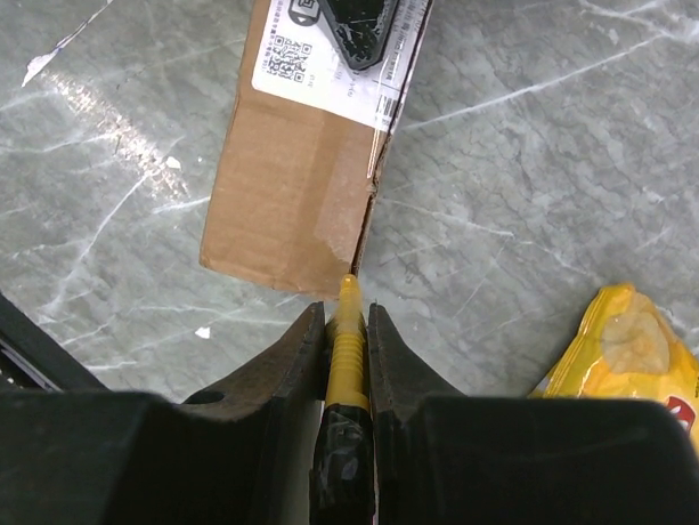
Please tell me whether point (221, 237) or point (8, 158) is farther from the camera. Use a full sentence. From the camera's viewpoint, the farther of point (221, 237) and point (8, 158) is point (8, 158).
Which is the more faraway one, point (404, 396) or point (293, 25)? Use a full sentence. Depth comparison of point (404, 396) and point (293, 25): the farther is point (293, 25).
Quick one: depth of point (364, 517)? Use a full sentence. The image puts point (364, 517) at a depth of 3.0 inches.
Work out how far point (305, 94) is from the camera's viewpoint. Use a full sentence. The distance between the lens and point (305, 94) is 7.4 inches.
